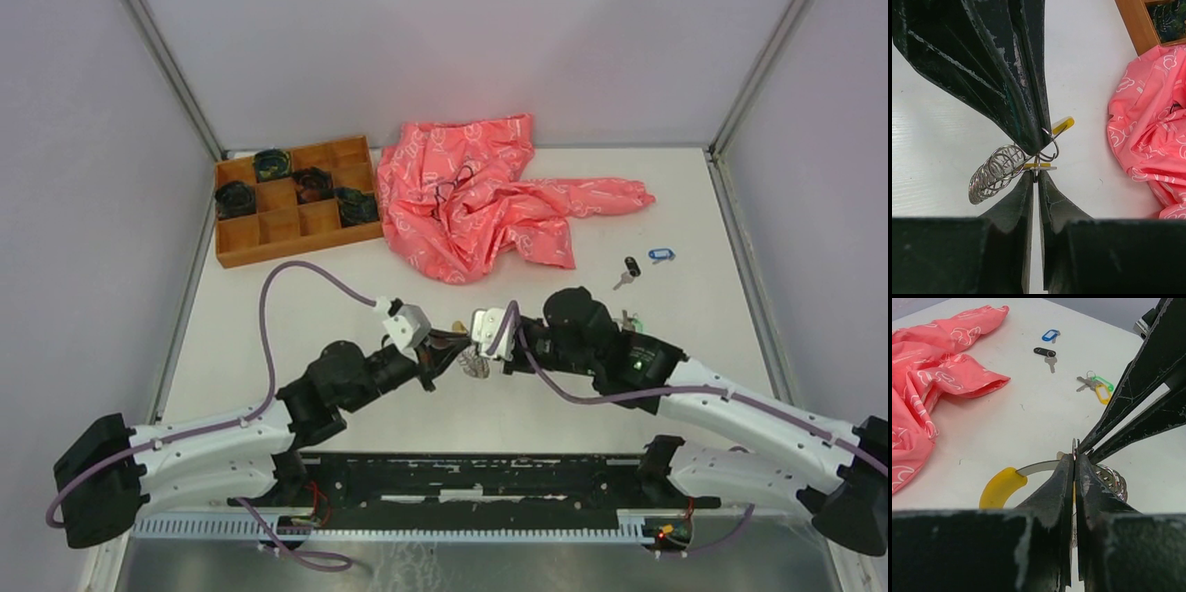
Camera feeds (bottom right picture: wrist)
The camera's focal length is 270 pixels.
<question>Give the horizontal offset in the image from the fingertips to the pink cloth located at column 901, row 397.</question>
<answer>Left 235 millimeters.</answer>
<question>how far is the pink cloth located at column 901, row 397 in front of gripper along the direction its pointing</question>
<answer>180 millimeters.</answer>
